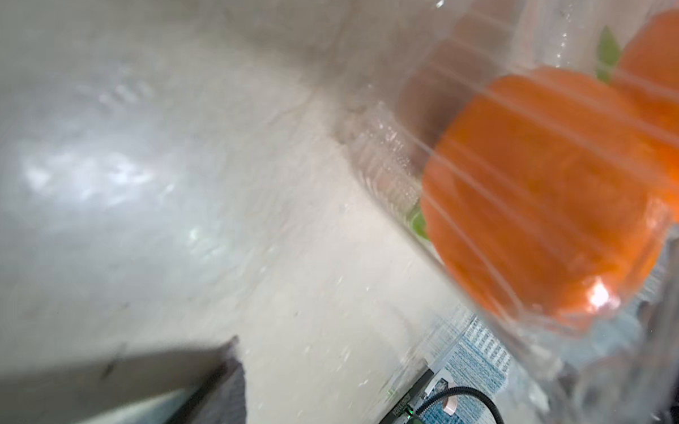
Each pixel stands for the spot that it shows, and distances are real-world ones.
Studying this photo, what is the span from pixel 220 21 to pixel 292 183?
35mm

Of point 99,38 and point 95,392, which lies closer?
point 99,38

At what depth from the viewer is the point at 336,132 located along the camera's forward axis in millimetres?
77

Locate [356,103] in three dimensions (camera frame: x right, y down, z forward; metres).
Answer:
(0.004, -0.021, 0.075)

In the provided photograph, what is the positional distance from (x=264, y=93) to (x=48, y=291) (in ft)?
0.12

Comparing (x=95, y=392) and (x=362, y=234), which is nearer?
(x=95, y=392)

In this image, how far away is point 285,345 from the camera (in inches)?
4.85

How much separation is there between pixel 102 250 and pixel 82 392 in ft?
0.10

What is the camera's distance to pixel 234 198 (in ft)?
0.23

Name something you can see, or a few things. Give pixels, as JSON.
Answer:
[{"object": "oranges", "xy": [536, 193]}]

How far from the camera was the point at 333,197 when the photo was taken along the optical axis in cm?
9.2

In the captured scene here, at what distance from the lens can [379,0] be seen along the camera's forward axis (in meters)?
0.06

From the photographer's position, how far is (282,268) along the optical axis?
3.74 inches

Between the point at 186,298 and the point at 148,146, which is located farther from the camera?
the point at 186,298

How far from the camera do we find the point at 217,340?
0.09 m

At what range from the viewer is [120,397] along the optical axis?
0.268 feet

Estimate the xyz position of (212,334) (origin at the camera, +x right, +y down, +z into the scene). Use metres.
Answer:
(-0.026, 0.024, 0.091)

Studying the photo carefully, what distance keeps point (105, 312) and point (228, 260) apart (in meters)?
0.02
